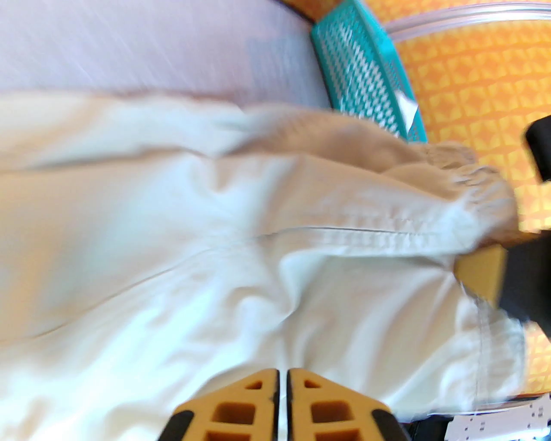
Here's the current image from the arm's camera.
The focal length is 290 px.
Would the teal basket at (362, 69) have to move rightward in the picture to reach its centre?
no

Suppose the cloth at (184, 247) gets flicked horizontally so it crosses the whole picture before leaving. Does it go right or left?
right

